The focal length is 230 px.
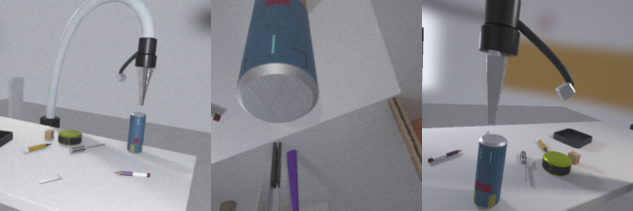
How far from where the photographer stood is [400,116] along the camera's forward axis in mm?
1579

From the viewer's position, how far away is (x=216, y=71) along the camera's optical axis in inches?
11.11

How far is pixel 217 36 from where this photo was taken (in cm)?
24.7

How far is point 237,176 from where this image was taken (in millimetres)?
2432

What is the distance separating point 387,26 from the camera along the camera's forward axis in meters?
1.261

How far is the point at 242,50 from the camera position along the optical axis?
0.265 m

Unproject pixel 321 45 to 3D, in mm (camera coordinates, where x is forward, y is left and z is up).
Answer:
(270, -6, 72)

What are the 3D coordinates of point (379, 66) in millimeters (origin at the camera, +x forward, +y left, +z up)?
(304, -83, 51)

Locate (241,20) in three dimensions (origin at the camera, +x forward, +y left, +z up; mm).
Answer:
(237, 80, 91)

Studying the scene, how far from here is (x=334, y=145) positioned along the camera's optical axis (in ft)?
6.962

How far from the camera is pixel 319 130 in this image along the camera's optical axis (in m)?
1.928

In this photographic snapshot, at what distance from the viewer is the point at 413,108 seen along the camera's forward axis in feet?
5.947
